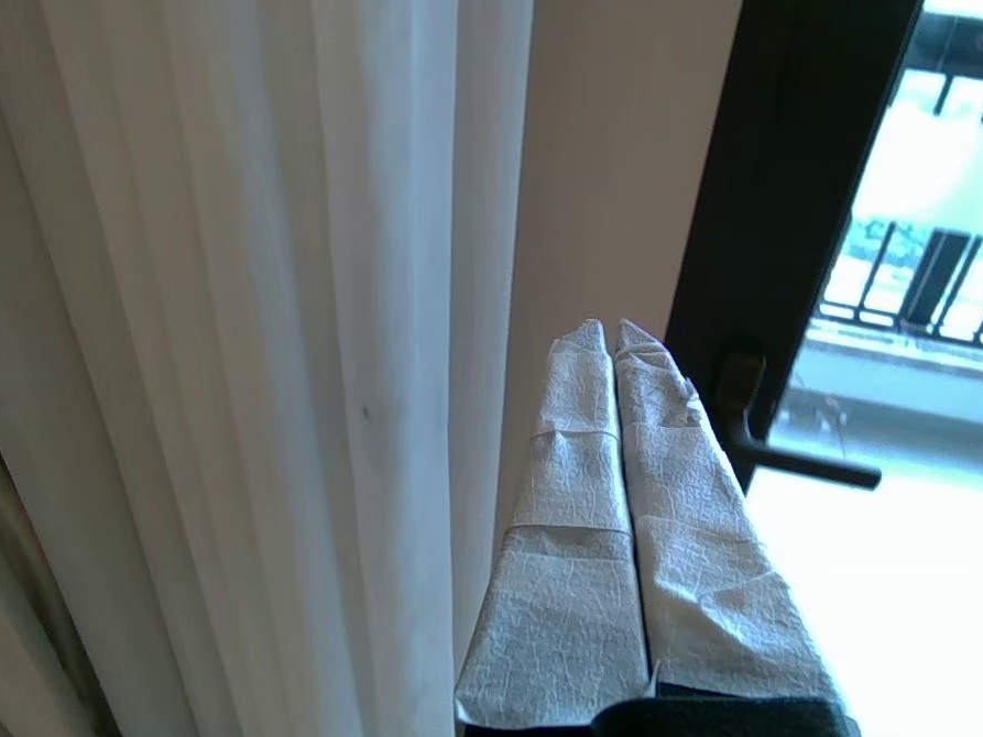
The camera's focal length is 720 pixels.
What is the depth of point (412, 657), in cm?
49.0
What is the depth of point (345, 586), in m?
0.420
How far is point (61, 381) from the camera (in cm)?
38.9
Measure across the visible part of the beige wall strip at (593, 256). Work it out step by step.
Real size: about 10.6 cm
Endpoints: (516, 250), (680, 263)
Size in pixels = sqrt((680 - 516)^2 + (263 - 250)^2) = 165 px
